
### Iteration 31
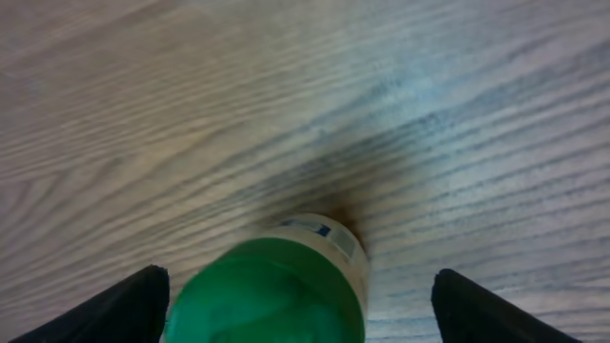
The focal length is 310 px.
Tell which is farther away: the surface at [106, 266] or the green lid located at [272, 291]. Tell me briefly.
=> My answer is the surface at [106, 266].
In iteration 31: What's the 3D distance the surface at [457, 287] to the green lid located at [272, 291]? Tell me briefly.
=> About 51 millimetres apart.
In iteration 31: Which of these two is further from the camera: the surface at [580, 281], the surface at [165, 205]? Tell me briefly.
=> The surface at [165, 205] lies farther out.

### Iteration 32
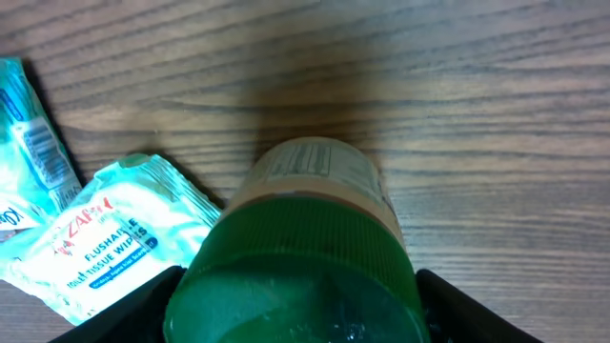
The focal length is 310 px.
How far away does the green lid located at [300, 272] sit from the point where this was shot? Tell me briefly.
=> 63 millimetres or so.
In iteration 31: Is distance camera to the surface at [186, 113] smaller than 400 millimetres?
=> Yes.
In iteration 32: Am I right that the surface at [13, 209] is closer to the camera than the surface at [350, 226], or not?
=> No.
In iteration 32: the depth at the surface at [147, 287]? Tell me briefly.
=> Maybe 76 millimetres.
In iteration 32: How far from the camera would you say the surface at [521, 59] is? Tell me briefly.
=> The surface at [521, 59] sits about 119 millimetres away.
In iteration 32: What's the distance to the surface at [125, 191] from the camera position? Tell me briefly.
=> 134 millimetres from the camera.
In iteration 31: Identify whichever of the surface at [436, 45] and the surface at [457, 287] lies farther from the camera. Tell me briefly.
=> The surface at [436, 45] is the more distant one.
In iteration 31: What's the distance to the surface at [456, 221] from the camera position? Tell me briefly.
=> It's roughly 159 millimetres from the lens.
